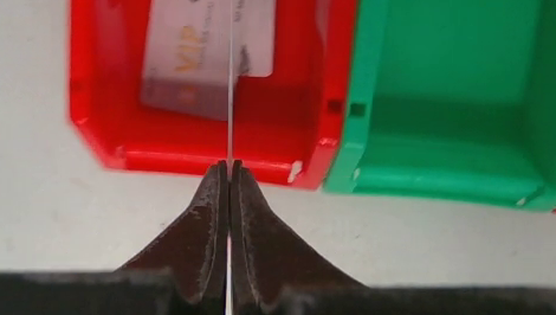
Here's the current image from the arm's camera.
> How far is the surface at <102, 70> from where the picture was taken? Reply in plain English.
Estimated at 23.3cm.
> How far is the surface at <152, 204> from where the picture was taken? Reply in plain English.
Estimated at 31.7cm.
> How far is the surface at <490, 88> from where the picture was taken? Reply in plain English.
Estimated at 29.6cm.
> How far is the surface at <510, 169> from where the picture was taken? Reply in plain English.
Estimated at 27.6cm.
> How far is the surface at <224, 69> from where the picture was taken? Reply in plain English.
Estimated at 28.8cm.
